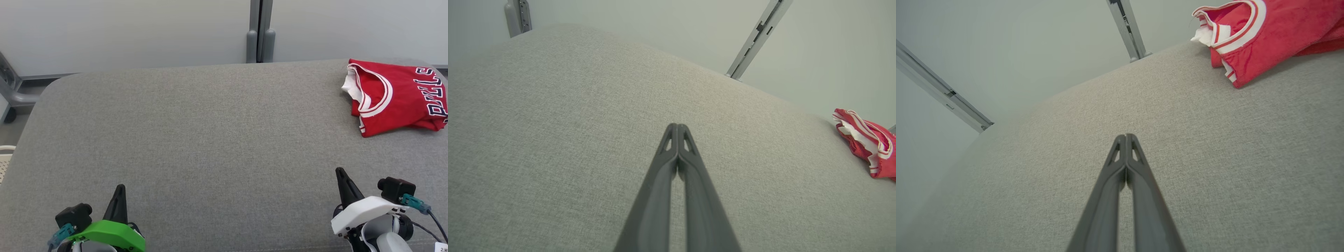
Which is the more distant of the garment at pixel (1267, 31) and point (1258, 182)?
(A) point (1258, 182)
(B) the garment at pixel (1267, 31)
B
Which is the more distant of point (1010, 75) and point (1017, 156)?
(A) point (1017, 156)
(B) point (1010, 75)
B
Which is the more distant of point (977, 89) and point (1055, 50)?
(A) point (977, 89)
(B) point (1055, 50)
A
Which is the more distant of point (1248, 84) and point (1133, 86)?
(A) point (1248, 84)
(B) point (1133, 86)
B
